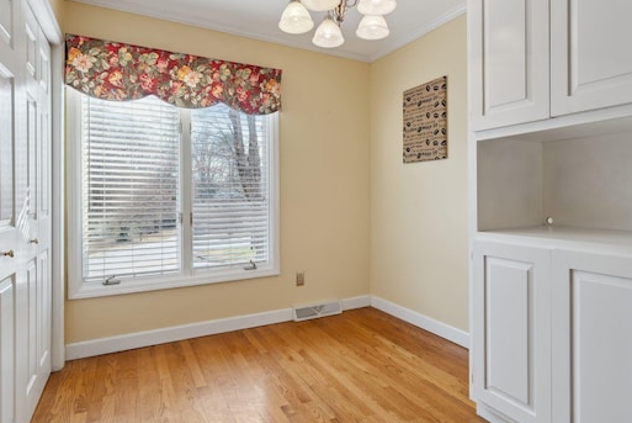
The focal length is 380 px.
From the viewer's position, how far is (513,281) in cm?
181

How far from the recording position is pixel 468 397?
223 cm

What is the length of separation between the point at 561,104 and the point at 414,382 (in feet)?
5.92

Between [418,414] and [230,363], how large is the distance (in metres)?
1.33

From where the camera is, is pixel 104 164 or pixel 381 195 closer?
pixel 104 164

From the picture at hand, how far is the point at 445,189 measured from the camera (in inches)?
121

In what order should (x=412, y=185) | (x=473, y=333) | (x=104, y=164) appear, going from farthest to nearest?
(x=412, y=185) → (x=104, y=164) → (x=473, y=333)

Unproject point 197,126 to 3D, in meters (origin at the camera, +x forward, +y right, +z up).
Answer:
(3.19, -0.98, 0.71)

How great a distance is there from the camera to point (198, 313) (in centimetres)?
325

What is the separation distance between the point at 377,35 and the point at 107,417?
249 centimetres

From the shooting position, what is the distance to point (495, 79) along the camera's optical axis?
187 cm

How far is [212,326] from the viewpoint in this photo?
3285 millimetres

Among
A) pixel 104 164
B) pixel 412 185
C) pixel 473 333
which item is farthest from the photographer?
pixel 412 185

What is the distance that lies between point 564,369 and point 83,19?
3.58 metres

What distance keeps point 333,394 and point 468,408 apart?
0.77 meters

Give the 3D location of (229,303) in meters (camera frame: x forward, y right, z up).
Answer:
(3.37, -0.74, -0.80)

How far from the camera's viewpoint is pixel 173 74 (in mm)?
2986

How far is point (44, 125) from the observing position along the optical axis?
2329 mm

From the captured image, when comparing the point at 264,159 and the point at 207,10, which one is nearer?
the point at 207,10

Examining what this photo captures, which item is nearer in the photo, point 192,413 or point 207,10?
point 192,413

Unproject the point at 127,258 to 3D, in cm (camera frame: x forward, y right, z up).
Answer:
(300, -145, -36)

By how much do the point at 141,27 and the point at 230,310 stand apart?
239 cm

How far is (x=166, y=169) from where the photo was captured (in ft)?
10.1
